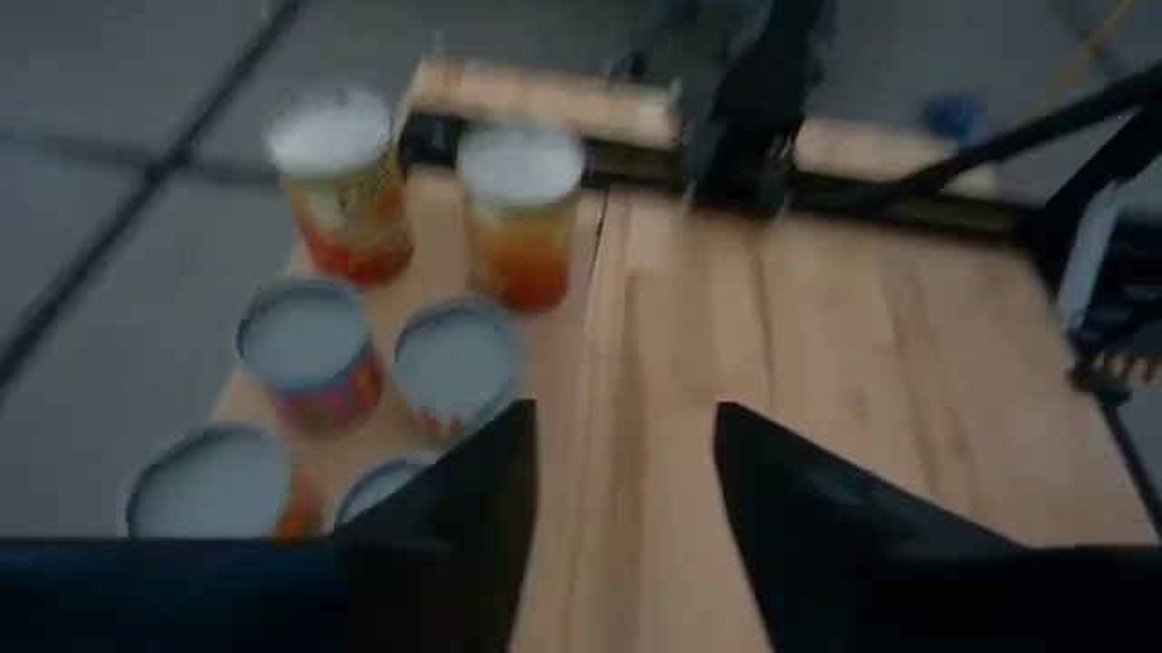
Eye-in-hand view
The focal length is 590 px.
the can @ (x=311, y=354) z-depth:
28 cm
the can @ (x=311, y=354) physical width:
6 cm
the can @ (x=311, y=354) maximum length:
8 cm
